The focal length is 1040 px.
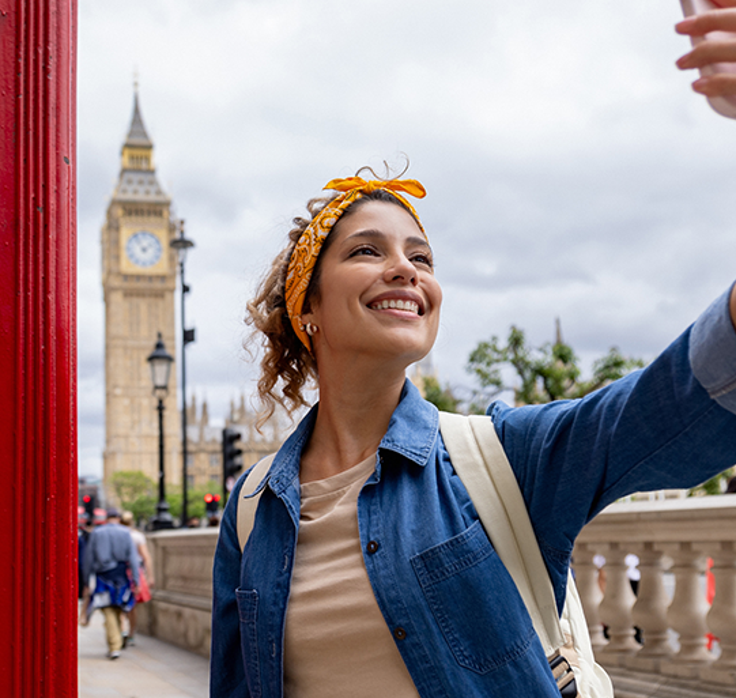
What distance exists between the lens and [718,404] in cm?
129

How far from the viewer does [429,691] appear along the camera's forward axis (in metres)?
1.53

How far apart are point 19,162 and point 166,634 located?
44.5 ft

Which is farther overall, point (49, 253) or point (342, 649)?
point (49, 253)

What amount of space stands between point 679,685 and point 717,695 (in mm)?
284

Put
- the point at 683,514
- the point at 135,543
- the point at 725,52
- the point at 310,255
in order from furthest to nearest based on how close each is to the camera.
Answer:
1. the point at 135,543
2. the point at 683,514
3. the point at 310,255
4. the point at 725,52

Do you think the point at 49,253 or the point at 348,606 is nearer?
the point at 348,606

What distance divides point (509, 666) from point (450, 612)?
0.11 metres

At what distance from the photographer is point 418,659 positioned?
1539mm

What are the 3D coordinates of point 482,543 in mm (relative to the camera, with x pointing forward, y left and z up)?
(1577, -168, -291)

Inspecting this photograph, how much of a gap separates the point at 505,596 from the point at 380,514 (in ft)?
0.76

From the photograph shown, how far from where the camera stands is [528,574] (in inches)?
62.8

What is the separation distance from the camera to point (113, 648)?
12685 mm

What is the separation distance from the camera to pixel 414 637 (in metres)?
1.54

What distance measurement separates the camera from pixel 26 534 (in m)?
1.98

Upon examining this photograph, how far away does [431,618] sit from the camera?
1.55 metres

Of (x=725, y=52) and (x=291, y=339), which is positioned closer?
(x=725, y=52)

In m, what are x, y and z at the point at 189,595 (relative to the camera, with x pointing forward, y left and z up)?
(14.31, 2.48, -3.43)

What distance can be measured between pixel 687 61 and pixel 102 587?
1226cm

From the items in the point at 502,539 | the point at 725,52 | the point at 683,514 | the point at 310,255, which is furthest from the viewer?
the point at 683,514

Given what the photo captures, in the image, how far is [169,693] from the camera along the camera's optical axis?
32.4ft

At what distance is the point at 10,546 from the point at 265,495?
0.54m

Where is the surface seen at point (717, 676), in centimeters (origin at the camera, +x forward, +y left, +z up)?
(505, -163, -154)
